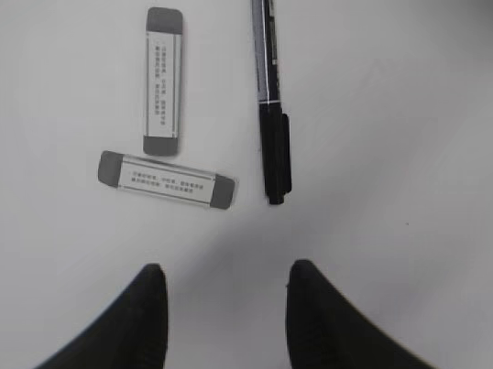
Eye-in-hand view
Give an estimate of the overall length of the eraser near (121, 171).
2.5 inches.
width of the eraser near (121, 171)?
0.6 inches.
Say the depth of the eraser near (121, 171).
8.2 inches.
So how far away from us is the pen near (274, 123) in this picture?
8.3 inches.
